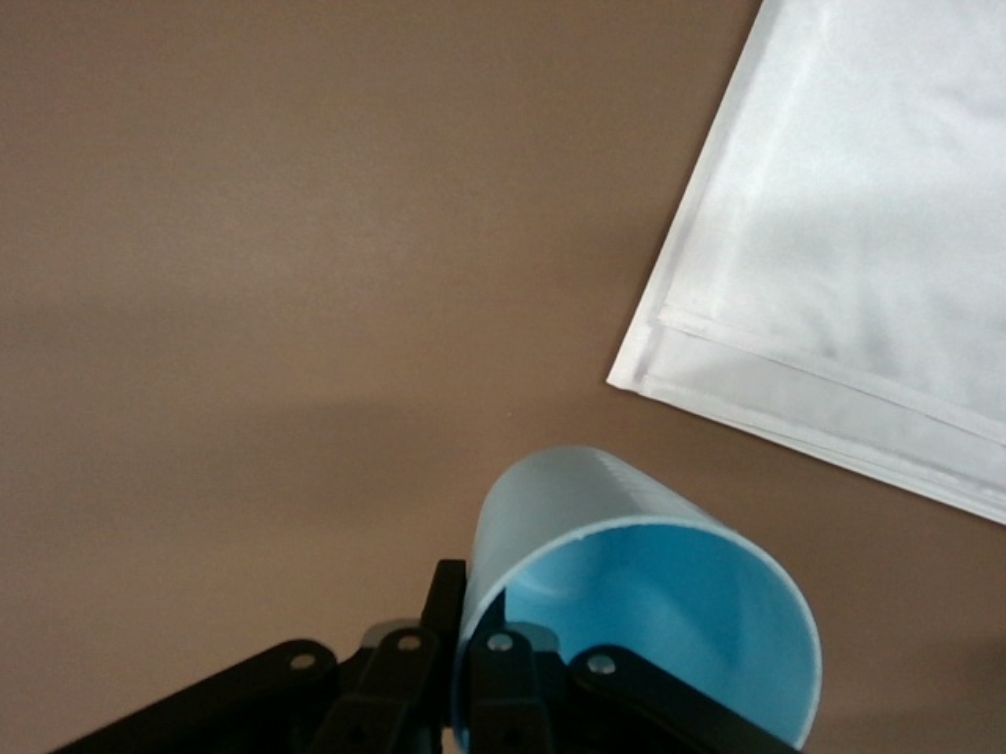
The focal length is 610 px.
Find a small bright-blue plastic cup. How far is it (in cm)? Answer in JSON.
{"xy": [602, 558], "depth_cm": 21.2}
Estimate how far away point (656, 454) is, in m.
0.34
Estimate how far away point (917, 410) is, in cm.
32.0
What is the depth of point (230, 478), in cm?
35.0
